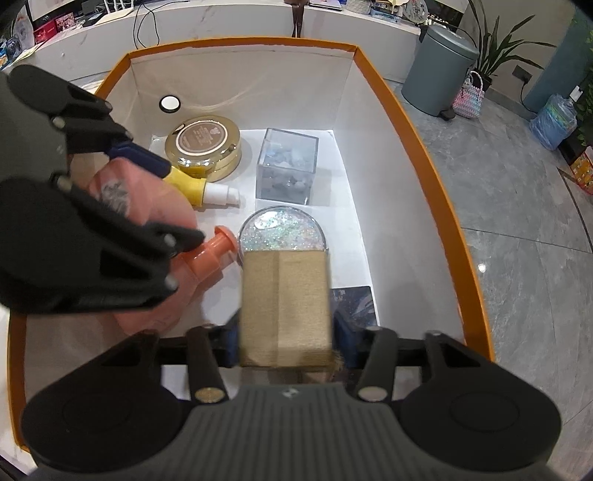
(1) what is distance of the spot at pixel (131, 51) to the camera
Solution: About 0.165 m from the camera.
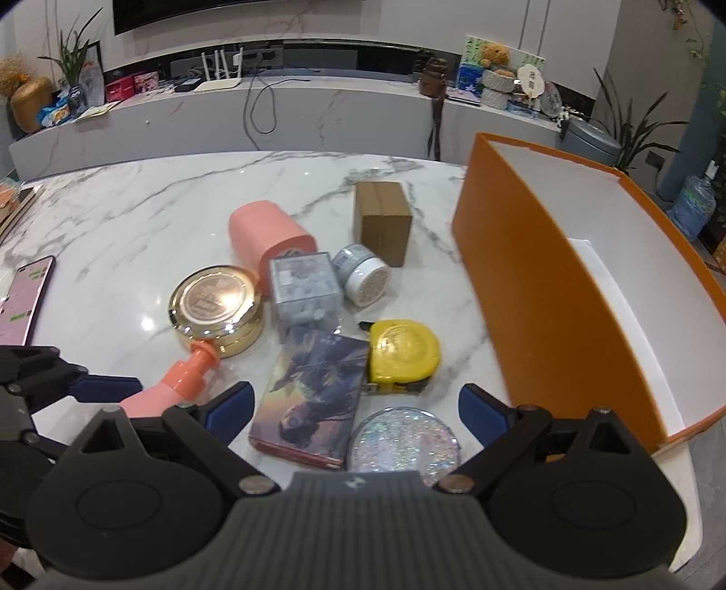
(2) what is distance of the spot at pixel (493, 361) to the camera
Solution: About 0.249 m from the camera.
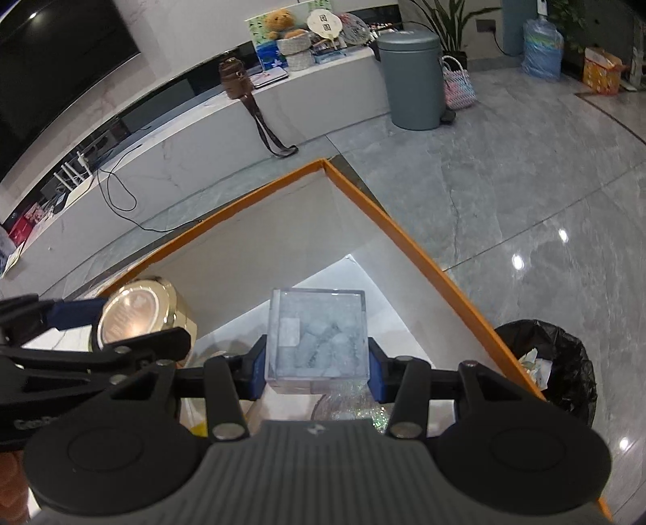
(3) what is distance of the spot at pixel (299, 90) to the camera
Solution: About 1.048 m from the camera.
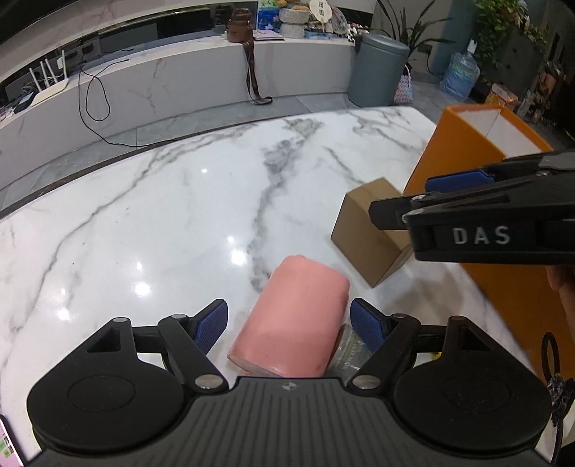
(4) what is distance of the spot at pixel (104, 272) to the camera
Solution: About 0.191 m from the camera.
